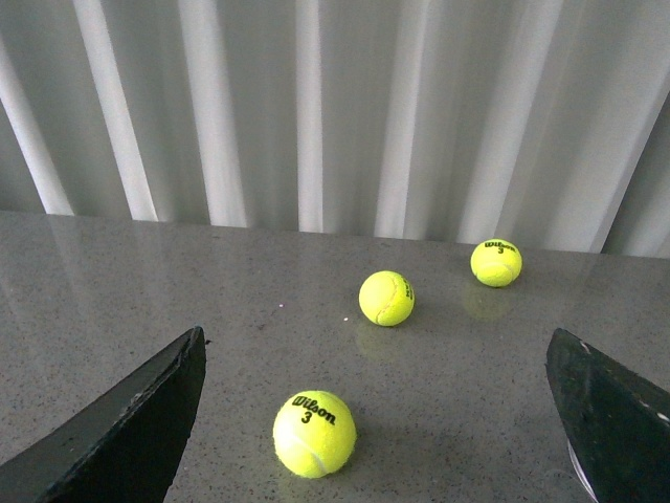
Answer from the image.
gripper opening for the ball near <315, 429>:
2.6 inches
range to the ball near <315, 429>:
12.8 inches
